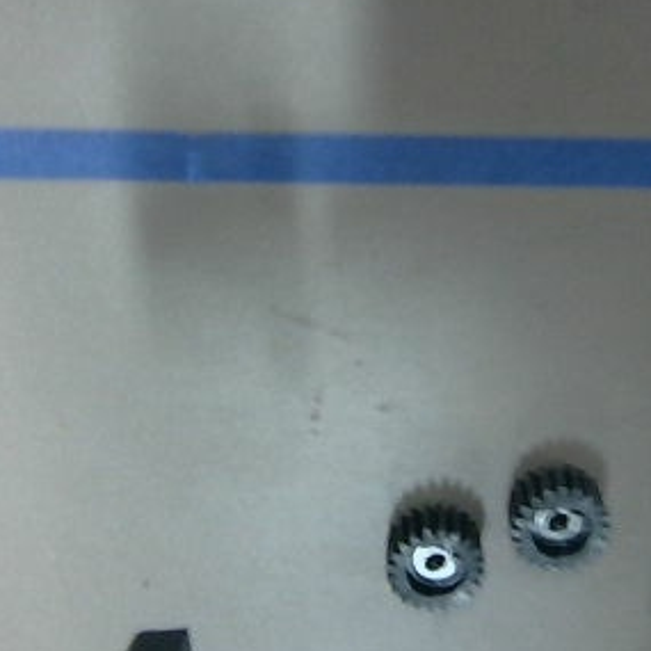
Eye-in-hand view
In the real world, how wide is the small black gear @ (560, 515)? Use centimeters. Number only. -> 2.1
